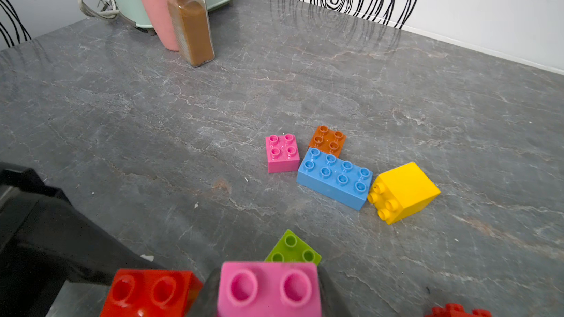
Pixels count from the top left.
Question: If x runs from the photo's left edge rightward, is the yellow brick @ (402, 191)'s x minus the pink square brick @ (268, 302)'s x negative?
Answer: no

Question: Does the yellow brick @ (402, 191) miss out on being the more distant of it and the pink square brick @ (268, 302) from the lens?
Answer: no

Question: To push the yellow brick @ (402, 191) off the farther of the photo's left and right edges, which side of it do I poke, left or right?
Answer: right

Question: If a radar at the camera scanned the scene, which of the long blue brick @ (343, 181) or the pink square brick @ (268, 302) would give the shorter echo delay?
Answer: the pink square brick

